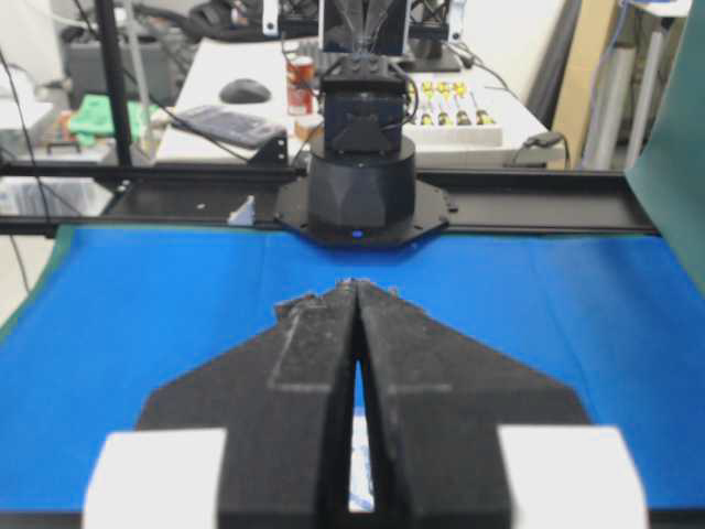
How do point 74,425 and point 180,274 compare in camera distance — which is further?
point 180,274

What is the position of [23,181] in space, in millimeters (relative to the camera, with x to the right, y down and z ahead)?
(-436, -126, 960)

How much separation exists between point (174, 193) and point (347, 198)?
0.30 m

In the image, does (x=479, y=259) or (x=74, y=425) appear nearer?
(x=74, y=425)

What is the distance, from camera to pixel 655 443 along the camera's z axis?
491mm

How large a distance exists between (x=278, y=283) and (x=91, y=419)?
0.22 meters

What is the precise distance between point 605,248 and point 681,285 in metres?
0.09

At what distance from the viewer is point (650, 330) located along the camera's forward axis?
22.96 inches

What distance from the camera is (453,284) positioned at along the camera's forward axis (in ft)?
2.18

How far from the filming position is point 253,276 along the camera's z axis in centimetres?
69.3

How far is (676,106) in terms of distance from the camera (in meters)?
0.72

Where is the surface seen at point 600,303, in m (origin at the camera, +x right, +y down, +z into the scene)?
(0.221, 0.025, 0.628)

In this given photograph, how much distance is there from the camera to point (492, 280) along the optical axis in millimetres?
667

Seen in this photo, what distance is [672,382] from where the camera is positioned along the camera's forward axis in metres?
0.53

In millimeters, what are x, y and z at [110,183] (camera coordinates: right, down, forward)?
(-321, -124, 966)

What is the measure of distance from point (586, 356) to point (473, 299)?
0.12 m

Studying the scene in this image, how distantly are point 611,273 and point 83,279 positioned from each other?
20.13 inches

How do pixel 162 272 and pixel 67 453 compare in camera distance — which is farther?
pixel 162 272

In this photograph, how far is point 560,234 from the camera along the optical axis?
0.76 meters

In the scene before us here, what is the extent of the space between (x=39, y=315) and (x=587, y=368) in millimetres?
488

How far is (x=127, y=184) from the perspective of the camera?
96.3 centimetres
